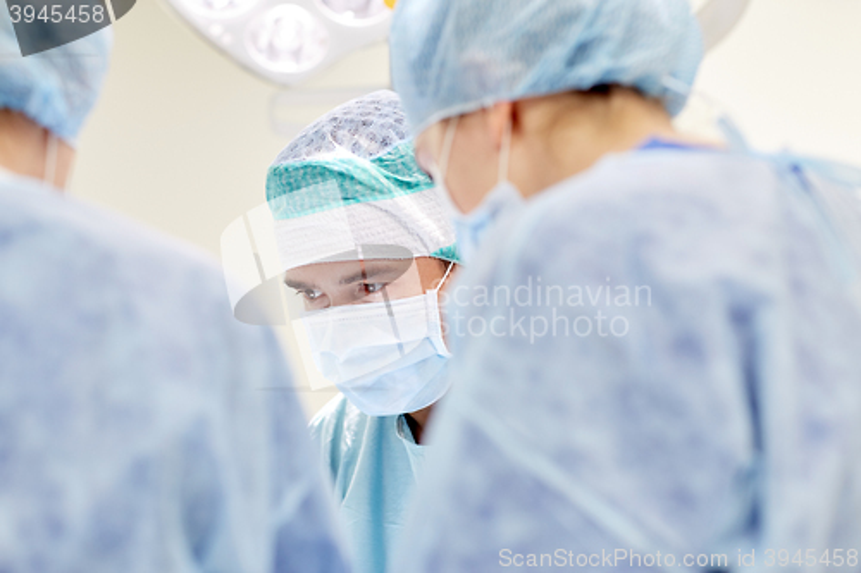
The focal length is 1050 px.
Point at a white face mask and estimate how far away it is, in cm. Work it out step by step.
Position in the image: (383, 353)
Edge pixels: (309, 339), (446, 362)
Span in pixels = sqrt((446 - 309)**2 + (362 - 339)**2) = 139 px
Real span ~ 14.8 cm
Distance from the camera = focal length * real span / span in pixels = 1050 * 14.8 / 139 = 111.8 cm
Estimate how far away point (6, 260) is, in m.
0.65
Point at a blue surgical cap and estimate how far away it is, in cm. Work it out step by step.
Position in the image: (355, 188)
Edge pixels: (267, 179), (441, 197)
Span in pixels = sqrt((441 - 267)**2 + (197 - 179)**2) = 175 px
Real span ~ 18.6 cm
Distance from the camera = focal length * real span / span in pixels = 1050 * 18.6 / 175 = 111.6 cm
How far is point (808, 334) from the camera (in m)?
0.66
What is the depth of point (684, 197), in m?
0.67
